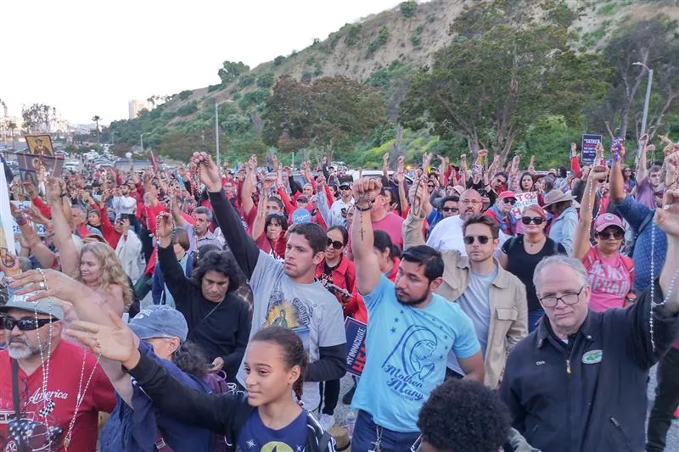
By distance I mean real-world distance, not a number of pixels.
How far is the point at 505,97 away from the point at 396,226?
23.0 meters

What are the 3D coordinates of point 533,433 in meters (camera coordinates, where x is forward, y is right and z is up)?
(2.40, 0.86, -0.92)

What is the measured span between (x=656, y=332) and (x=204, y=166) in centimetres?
240

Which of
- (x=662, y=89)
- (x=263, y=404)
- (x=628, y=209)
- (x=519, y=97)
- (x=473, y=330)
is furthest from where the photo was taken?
(x=662, y=89)

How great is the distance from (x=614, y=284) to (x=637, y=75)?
33074 mm

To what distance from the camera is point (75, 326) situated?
1.88 metres

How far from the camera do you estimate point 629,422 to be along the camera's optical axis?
7.52ft

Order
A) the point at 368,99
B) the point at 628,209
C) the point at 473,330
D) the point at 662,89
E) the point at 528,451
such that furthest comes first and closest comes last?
the point at 368,99
the point at 662,89
the point at 628,209
the point at 473,330
the point at 528,451

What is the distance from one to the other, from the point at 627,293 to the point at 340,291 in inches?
89.7

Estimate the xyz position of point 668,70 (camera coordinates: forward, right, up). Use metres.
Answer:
(31.11, 18.91, 8.93)

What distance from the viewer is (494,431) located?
1818mm

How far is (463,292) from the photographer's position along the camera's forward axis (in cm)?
363

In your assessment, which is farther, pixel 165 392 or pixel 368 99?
pixel 368 99

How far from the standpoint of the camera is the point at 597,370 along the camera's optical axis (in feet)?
7.63

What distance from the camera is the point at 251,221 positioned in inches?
205

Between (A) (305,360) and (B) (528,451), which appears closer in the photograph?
(B) (528,451)

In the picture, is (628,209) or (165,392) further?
(628,209)

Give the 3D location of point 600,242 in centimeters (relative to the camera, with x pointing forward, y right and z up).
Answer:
(436, 210, -13)

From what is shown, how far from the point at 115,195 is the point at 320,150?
29.6 meters

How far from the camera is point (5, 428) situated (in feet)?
7.86

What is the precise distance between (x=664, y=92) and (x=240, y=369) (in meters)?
35.4

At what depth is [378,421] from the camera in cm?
281

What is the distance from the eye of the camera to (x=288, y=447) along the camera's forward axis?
2.18 m
